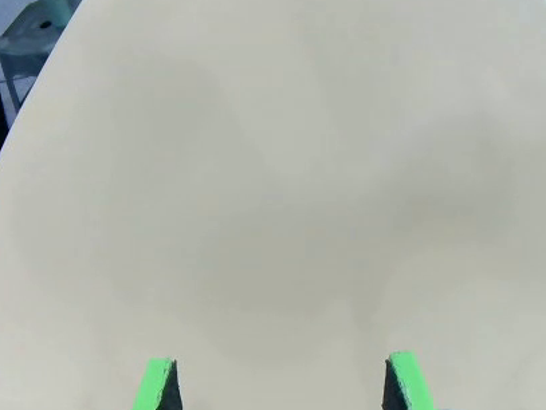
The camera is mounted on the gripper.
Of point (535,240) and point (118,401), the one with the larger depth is point (535,240).
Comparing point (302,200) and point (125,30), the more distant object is point (125,30).
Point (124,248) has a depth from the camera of 35.9 cm.
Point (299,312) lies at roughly 33.4 cm from the camera.
